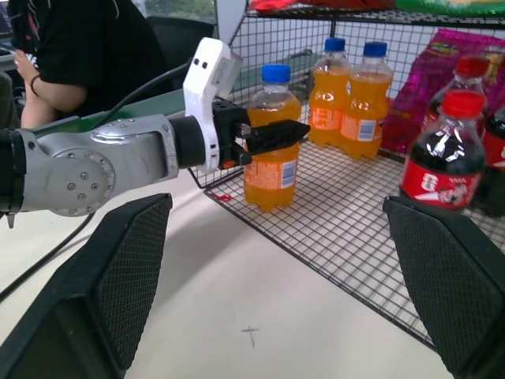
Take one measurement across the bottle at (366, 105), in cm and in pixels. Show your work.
Actual size ≈ 15.6 cm
Edges: (358, 157), (377, 42)
Size in the image = √((377 − 358)² + (157 − 42)²) = 117 px
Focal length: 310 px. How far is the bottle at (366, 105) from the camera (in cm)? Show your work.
Depth = focal length × actual size / size in the image = 310 × 15.6 / 117 = 41.3 cm
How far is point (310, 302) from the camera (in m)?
0.273
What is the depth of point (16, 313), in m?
0.268
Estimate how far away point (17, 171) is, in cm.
19.6
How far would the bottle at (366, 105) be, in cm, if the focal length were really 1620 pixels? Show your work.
Depth = focal length × actual size / size in the image = 1620 × 15.6 / 117 = 216.0 cm
